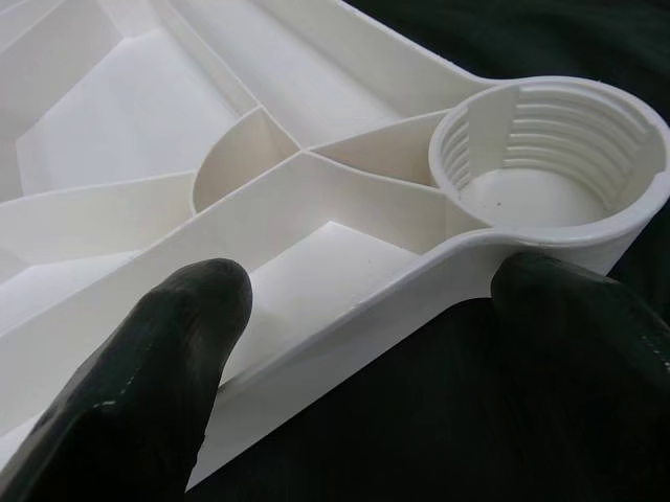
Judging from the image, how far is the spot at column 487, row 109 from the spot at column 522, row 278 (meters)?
0.055 m.

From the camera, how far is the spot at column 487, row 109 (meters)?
0.115 m.

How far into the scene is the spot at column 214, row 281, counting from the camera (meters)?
0.083 m.

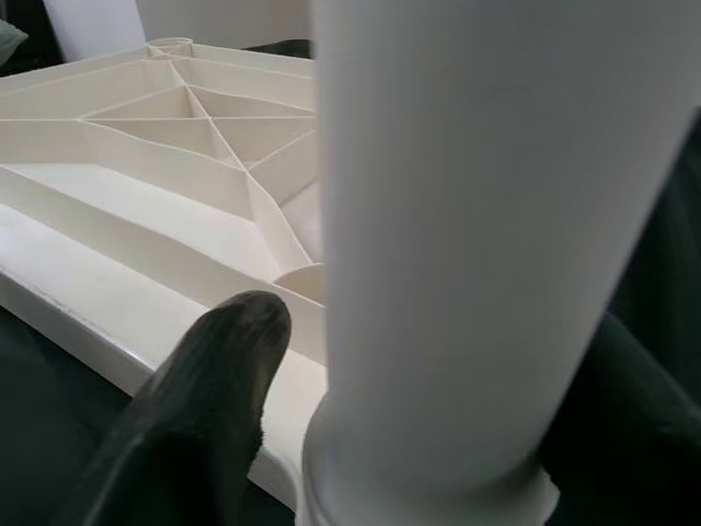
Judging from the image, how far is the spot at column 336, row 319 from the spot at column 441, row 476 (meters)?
0.028 m.

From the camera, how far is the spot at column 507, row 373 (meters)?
0.055 m.

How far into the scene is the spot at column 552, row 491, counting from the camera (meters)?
0.073 m.

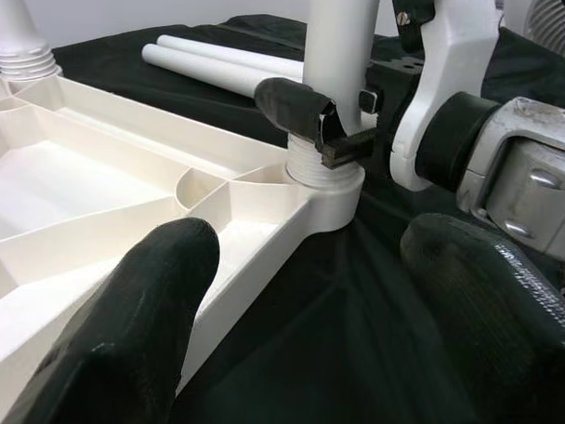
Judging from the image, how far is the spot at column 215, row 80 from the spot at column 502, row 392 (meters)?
0.409 m.

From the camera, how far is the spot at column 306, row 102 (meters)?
0.192 m.

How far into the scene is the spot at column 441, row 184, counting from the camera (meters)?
0.175 m.

